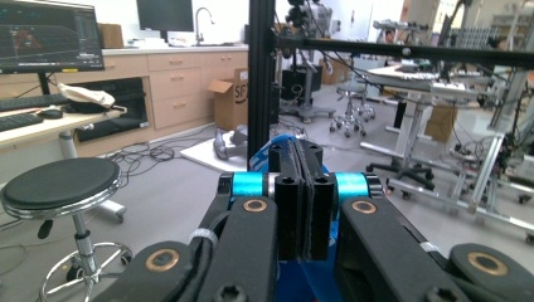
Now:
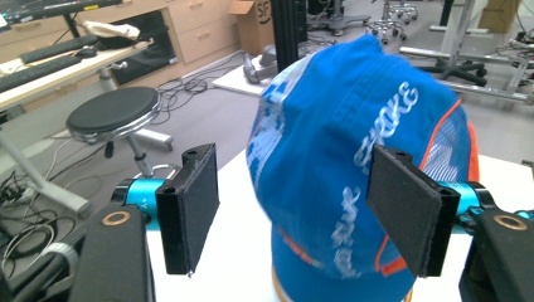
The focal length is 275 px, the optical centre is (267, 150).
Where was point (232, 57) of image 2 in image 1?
[204, 128]
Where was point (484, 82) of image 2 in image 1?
[432, 186]
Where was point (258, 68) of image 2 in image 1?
[228, 145]
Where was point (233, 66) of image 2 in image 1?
[204, 138]
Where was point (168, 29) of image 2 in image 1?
[145, 95]
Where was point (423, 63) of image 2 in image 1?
[380, 160]
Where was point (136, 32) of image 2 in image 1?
[111, 100]
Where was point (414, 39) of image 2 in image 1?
[373, 136]
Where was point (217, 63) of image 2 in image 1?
[188, 132]
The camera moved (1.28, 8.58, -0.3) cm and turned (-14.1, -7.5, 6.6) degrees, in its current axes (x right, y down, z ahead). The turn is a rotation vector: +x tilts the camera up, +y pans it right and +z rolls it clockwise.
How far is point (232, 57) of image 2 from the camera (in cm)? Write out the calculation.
Same point in image 1: (204, 128)
Lens distortion: small
With the camera's turn undone = (204, 128) rotated by (14.1, 7.5, -6.6) degrees = (233, 64)
Shift in y = 64 − 57 = 7 px, too small to triangulate
Estimated depth ≈ 291.5 cm
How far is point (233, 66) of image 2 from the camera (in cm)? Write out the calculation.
Same point in image 1: (204, 138)
Lens distortion: small
With the camera's turn undone = (204, 138) rotated by (14.1, 7.5, -6.6) degrees = (234, 75)
Shift in y = 75 − 66 = 9 px, too small to triangulate
Estimated depth ≈ 270.3 cm
